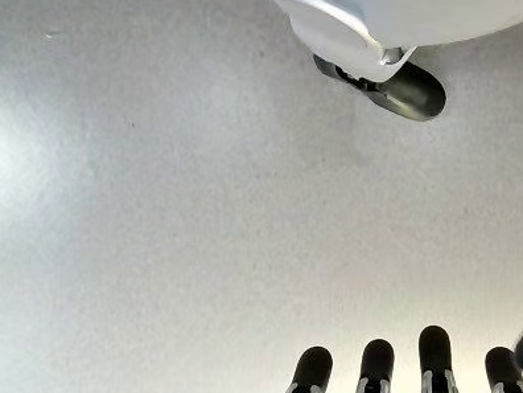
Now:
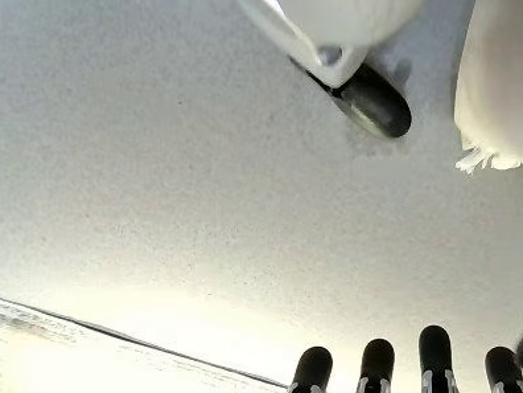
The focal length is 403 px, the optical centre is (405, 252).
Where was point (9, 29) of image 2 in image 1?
[251, 224]
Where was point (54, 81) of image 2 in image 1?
[294, 251]
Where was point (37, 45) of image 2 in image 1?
[275, 229]
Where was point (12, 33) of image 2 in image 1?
[253, 227]
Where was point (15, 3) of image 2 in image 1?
[250, 203]
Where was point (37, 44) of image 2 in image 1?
[275, 228]
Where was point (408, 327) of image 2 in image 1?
out of view
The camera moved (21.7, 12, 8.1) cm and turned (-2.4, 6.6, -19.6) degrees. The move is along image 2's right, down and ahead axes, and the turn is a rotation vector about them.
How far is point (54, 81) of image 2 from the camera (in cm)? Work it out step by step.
Same point in image 1: (294, 251)
Lens distortion: small
Without the rotation = (294, 251) rotated by (2.4, -6.6, 19.6) degrees = (253, 187)
Parallax in x = 253 - 54 = 199 px
Pixels from centre = 253 - 405 = -152 px
Depth = (focal length · move right - pixels from centre · move ahead) / parallax = (403 · 21.7 - (-152) · 8.1) / 199 = (8745.1 - (-1231.2)) / 199 = 9976.3 / 199 = 50.1 cm
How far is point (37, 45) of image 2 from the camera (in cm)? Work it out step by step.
Same point in image 1: (275, 229)
Lens distortion: small
Without the rotation = (275, 229) rotated by (2.4, -6.6, 19.6) degrees = (241, 158)
Parallax in x = 241 - 37 = 204 px
Pixels from centre = 241 - 405 = -164 px
Depth = (focal length · move right - pixels from centre · move ahead) / parallax = (403 · 21.7 - (-164) · 8.1) / 204 = (8745.1 - (-1328.4)) / 204 = 10073.5 / 204 = 49.4 cm
